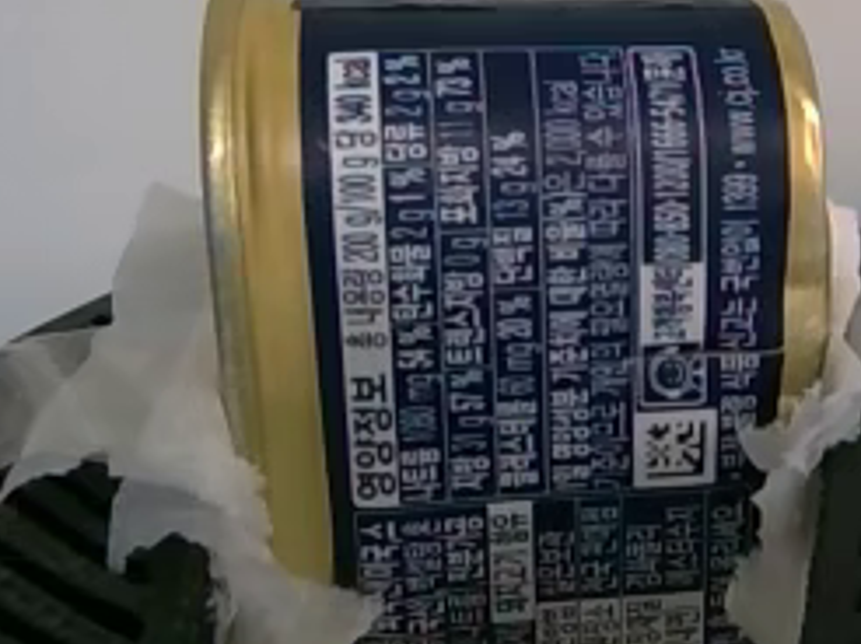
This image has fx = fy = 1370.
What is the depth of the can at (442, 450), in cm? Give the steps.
Actual size: about 4.0 cm
Opposite edges: (254, 468), (776, 419)
Size in pixels = sqrt((776 - 254)^2 + (468 - 419)^2) = 524 px
Depth = focal length * actual size / size in pixels = 1370 * 4.0 / 524 = 10.5 cm
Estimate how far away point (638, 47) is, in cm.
10.3
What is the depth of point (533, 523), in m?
0.11
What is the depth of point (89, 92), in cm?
40.7
